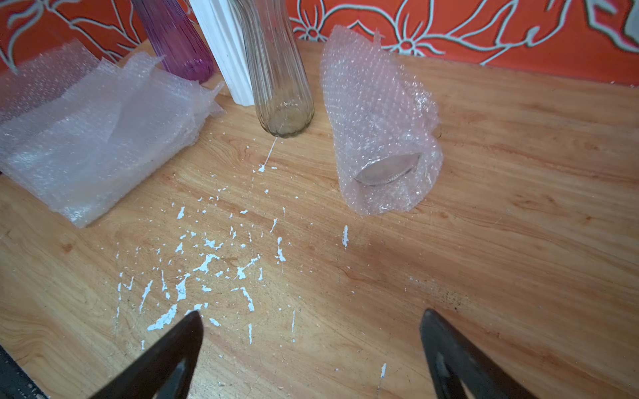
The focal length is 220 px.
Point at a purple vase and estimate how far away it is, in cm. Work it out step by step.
Location: (174, 38)
Opposite edges: (153, 49), (193, 26)
Size in pixels = √((193 − 153)² + (49 − 26)²) = 46 px
Physical size ≈ 9.0 cm
Distance from the camera = focal length × physical size / size in pixels = 220 × 9.0 / 46 = 43.0 cm
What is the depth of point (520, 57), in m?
0.438
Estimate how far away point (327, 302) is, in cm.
26.2
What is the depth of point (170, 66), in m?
0.472
